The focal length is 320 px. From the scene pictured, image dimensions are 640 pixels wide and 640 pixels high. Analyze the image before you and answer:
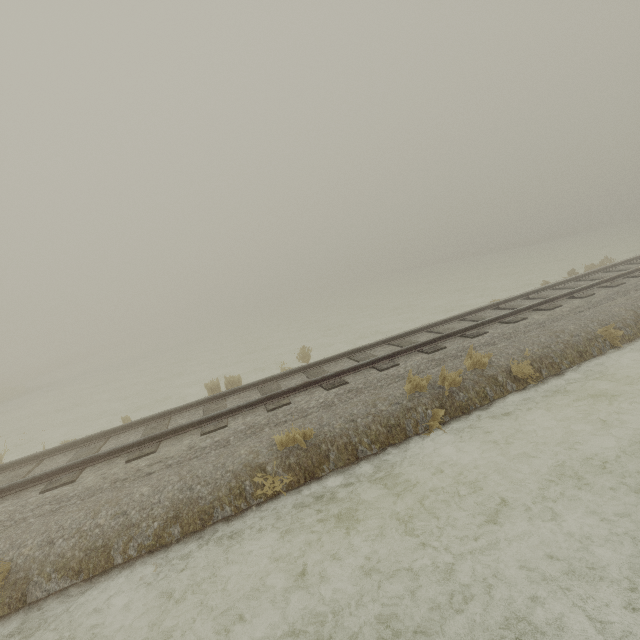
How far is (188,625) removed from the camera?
4.06m

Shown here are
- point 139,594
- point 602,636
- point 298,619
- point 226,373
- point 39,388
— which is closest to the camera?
point 602,636

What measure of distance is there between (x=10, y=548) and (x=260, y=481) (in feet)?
12.5

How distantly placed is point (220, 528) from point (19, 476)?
16.7ft

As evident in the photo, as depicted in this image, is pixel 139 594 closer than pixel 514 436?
Yes

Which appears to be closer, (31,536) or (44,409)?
(31,536)

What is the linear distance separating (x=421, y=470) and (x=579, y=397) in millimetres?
3993

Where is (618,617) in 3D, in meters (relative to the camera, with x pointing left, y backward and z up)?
(-2.87, -3.08, -2.86)

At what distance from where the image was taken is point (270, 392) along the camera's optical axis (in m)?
8.10

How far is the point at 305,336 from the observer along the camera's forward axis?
2333 centimetres

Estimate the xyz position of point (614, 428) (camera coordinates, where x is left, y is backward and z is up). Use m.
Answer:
(-5.23, -5.69, -1.93)

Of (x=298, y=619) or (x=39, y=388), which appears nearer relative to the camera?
(x=298, y=619)

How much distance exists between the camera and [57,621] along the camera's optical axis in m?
4.22

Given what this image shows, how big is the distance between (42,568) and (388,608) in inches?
188

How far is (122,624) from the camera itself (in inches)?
164

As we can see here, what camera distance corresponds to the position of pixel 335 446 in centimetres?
570

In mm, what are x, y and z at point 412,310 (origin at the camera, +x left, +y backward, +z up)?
(-6639, -22969, 682)

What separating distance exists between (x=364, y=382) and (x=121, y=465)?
5.16m

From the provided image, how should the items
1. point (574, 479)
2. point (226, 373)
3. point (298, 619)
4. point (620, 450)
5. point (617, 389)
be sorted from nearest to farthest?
point (298, 619) → point (574, 479) → point (620, 450) → point (617, 389) → point (226, 373)

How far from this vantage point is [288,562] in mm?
4617

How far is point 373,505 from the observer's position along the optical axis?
523 cm
